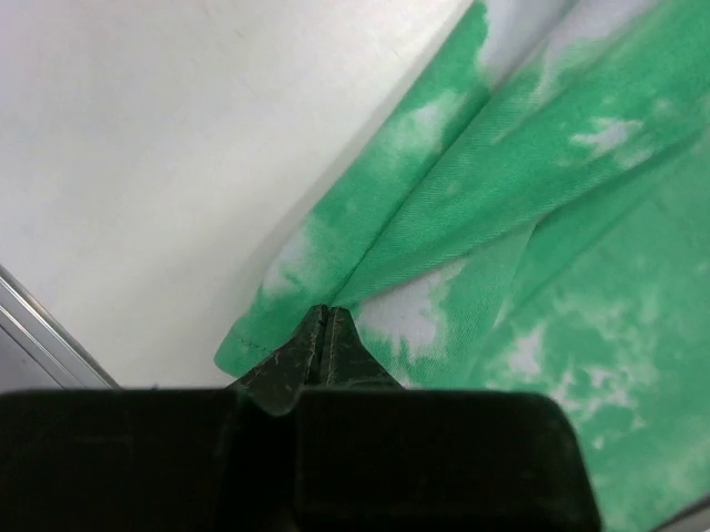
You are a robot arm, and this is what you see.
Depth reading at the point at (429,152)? 0.142 m
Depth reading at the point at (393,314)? 0.157 m
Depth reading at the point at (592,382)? 0.171 m
